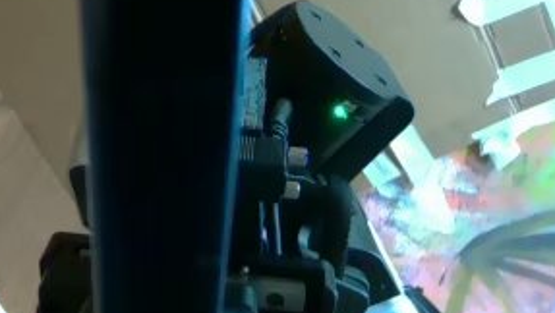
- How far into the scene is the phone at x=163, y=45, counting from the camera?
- Around 46mm
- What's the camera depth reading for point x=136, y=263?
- Around 55mm
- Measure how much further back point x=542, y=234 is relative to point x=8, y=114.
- Around 261mm
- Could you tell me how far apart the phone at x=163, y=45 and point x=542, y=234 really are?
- Around 1306mm
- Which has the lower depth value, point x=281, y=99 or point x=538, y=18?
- Point x=281, y=99
